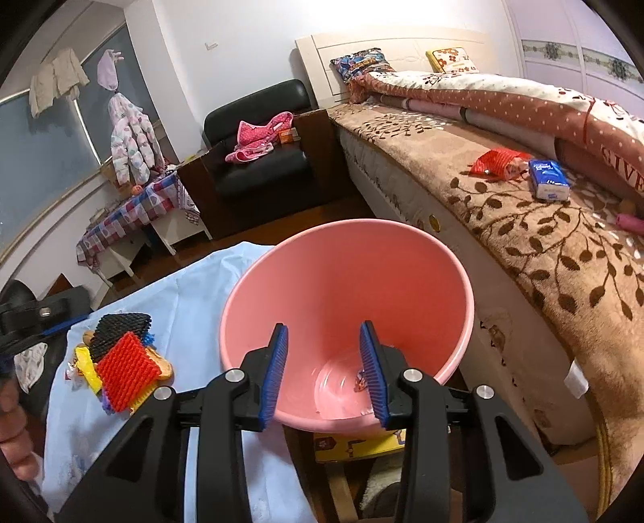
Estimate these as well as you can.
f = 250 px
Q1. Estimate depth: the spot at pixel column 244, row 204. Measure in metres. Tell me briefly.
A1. That's 1.36 m.

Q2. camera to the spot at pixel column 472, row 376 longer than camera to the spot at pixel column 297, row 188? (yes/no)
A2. no

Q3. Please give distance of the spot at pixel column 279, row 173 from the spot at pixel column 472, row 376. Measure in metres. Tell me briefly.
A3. I get 1.24 m.

